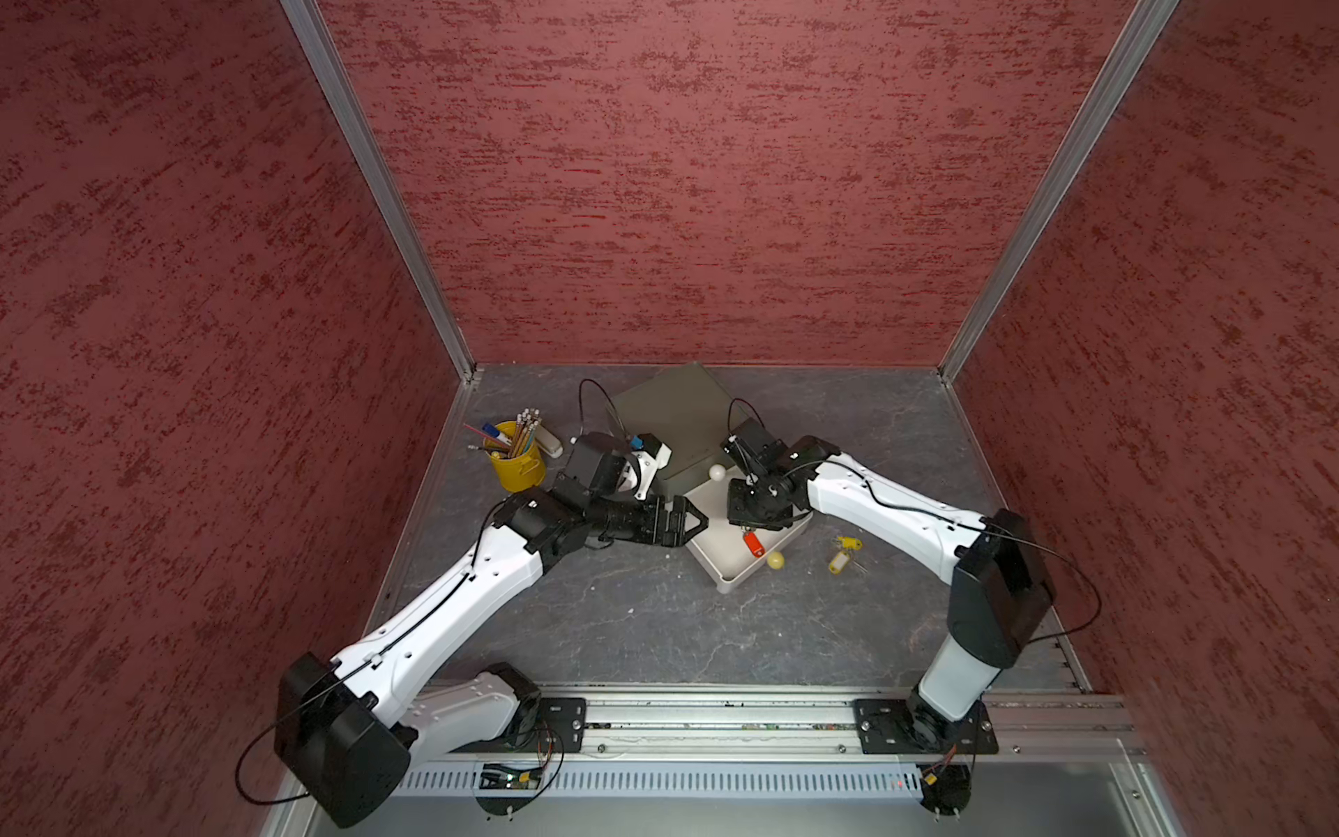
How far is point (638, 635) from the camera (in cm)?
84.1
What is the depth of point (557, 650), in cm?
82.7
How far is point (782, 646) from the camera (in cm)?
83.3
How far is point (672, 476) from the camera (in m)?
0.784
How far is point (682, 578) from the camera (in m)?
0.904
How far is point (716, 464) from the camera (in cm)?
83.7
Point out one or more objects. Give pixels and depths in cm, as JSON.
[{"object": "pencils in cup", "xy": [513, 446], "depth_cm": 93.7}]
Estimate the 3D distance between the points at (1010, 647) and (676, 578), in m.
0.550
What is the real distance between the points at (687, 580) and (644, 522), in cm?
29.5
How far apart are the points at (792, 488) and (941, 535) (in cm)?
17.4
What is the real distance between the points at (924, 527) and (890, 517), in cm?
3.3
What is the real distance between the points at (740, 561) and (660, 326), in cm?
57.9
